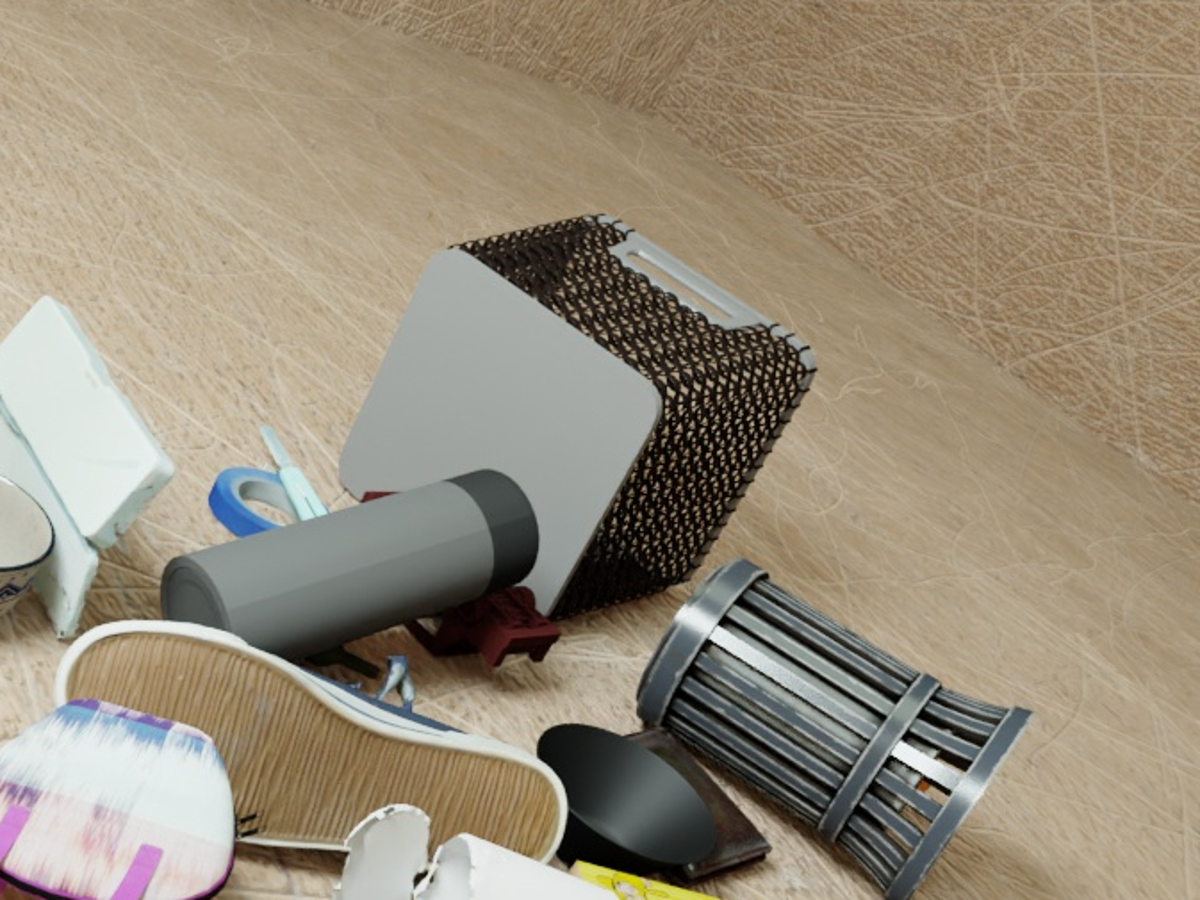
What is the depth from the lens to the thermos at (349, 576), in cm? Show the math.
Edges: (162, 616), (533, 509)
Physical size across the view ≈ 24.4 cm
Apparent size = √((533 - 162)² + (616 - 509)²) = 386 px
Focal length ≈ 1640 px
Distance = focal length · physical size / apparent size = 1640 · 24.4 / 386 = 103.7 cm
